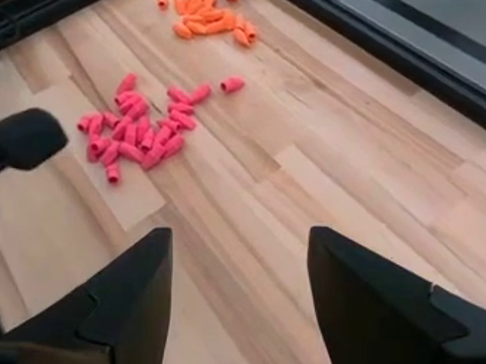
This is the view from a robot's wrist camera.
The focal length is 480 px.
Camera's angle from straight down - 34 degrees
